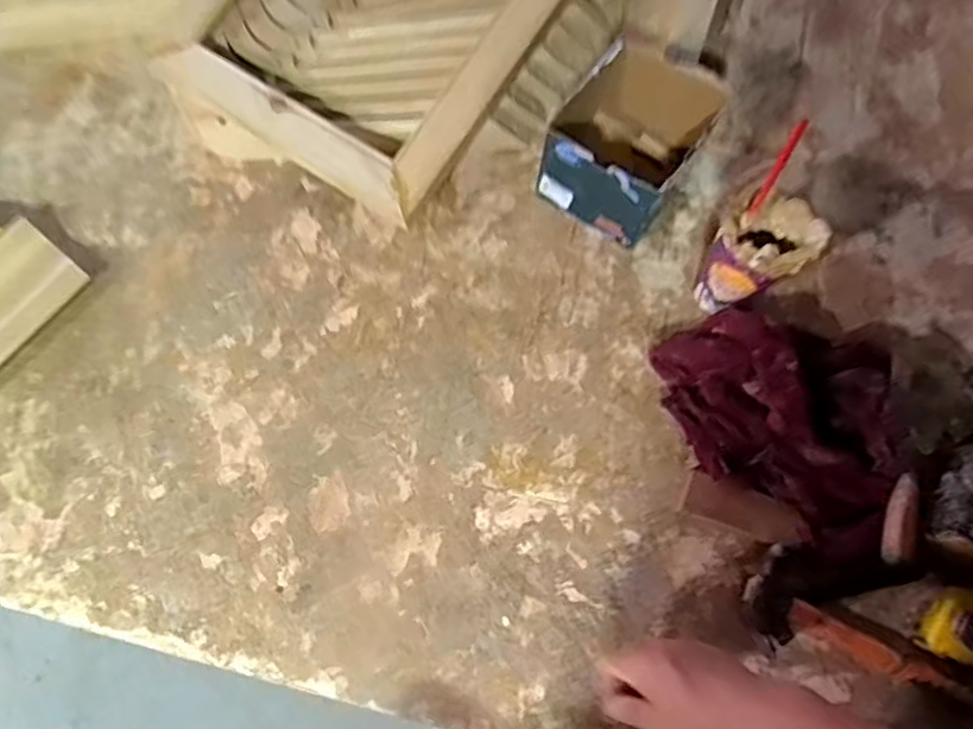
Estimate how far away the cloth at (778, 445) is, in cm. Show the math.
Edge pixels: (675, 422), (903, 424)
Actual size ~ 23.0 cm
Apparent size = sqrt((903 - 675)**2 + (424 - 422)**2) = 228 px
Focal length ~ 700 px
Depth = focal length * actual size / apparent size = 700 * 23.0 / 228 = 70.6 cm
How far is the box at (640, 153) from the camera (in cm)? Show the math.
Edge pixels: (679, 60), (576, 220)
Actual size ~ 20.5 cm
Apparent size = sqrt((679 - 576)**2 + (220 - 60)**2) = 190 px
Depth = focal length * actual size / apparent size = 700 * 20.5 / 190 = 75.5 cm
